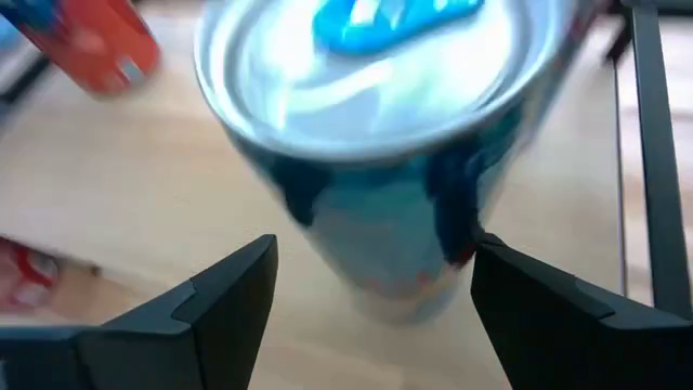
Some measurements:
what is distance of pixel (208, 339) to the camera
Use a full sentence.
Answer:
Seen from the camera, pixel (208, 339) lies at a depth of 0.064 meters.
Work out how far pixel (161, 91) is from the camera's viewpoint. Use a full sentence.
Answer:
The photo places pixel (161, 91) at a depth of 0.259 meters.
Does pixel (198, 193) or pixel (486, 286) sit farther from the camera? Use a full sentence.
Answer:
Between pixel (198, 193) and pixel (486, 286), the object deeper in the scene is pixel (198, 193).
How far away from the viewer does pixel (253, 272) sit? Use a full sentence.
Answer:
In this image, the depth of pixel (253, 272) is roughly 0.085 meters.
Tell me how far into the scene pixel (329, 326) sits, measured from the camera. Use a full sentence.
Answer:
The distance between the lens and pixel (329, 326) is 0.167 meters.
Determine the distance from pixel (395, 365) to pixel (208, 339). Use a full sentence.
Answer:
distance from pixel (395, 365) to pixel (208, 339) is roughly 0.115 meters
